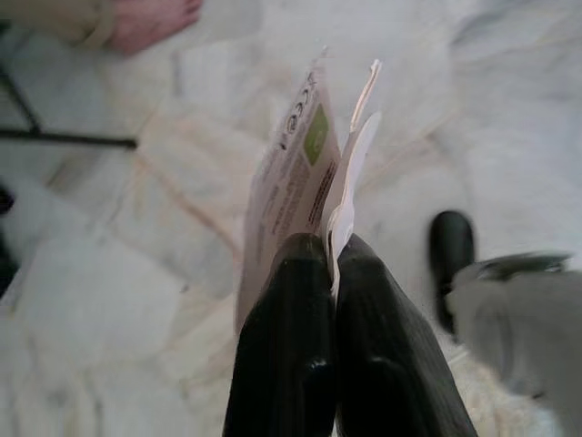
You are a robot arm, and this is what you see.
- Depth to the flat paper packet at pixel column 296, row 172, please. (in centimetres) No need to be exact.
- about 13 centimetres
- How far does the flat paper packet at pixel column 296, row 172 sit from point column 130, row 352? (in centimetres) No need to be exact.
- about 81 centimetres
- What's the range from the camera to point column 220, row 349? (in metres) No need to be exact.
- about 0.71 metres
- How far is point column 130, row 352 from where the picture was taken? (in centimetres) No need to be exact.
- about 79 centimetres
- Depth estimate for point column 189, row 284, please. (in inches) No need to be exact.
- about 29 inches
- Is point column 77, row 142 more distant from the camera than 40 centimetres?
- yep
